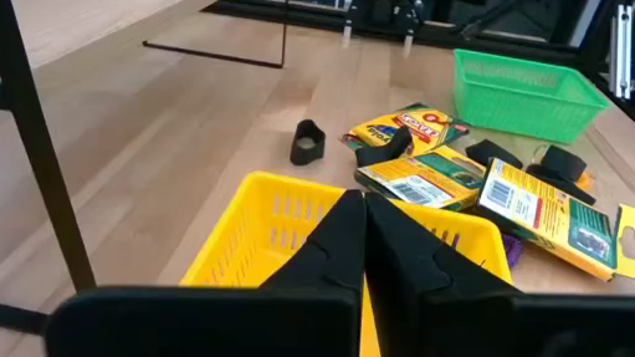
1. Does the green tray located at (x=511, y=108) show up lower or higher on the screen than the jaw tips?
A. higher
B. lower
A. higher
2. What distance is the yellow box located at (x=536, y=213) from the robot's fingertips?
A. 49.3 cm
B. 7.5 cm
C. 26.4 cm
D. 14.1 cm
C. 26.4 cm
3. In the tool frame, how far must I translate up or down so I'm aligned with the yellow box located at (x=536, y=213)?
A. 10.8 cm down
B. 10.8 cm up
A. 10.8 cm down
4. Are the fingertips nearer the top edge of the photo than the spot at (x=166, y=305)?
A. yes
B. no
A. yes
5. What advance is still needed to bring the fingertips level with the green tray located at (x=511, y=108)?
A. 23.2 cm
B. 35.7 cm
B. 35.7 cm
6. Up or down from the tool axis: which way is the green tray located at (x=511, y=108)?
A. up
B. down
B. down
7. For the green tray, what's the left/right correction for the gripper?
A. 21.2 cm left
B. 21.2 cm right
B. 21.2 cm right
